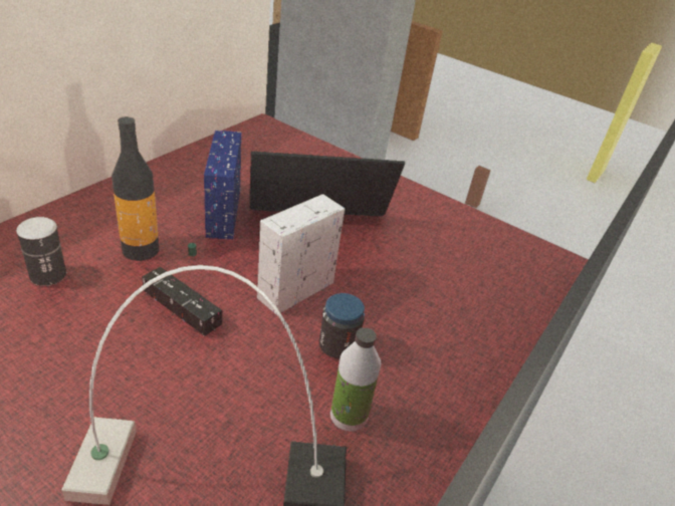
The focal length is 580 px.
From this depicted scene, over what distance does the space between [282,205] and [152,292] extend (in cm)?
40.4

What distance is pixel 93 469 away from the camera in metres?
0.816

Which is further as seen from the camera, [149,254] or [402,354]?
[149,254]

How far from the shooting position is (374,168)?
1287mm

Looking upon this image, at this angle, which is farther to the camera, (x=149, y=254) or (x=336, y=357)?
(x=149, y=254)

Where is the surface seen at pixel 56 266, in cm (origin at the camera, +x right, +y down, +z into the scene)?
(-53.6, 2.6, 111.4)

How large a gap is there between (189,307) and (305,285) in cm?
23.1

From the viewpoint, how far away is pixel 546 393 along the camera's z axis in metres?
2.284

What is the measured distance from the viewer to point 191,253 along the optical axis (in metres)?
1.244

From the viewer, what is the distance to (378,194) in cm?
137.5

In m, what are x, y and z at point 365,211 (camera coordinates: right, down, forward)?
(0.069, -0.104, 1.438)

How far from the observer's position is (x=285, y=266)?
107.7cm

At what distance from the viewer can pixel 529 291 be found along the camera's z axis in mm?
1293

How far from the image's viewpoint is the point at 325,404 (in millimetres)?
987

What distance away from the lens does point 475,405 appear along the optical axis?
40.27 inches

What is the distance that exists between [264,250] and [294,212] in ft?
0.298

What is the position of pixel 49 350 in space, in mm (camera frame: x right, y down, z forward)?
(-497, 169, 1007)

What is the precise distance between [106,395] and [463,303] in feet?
2.347

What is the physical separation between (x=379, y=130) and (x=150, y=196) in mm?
1514

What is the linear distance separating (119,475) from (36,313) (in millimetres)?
393
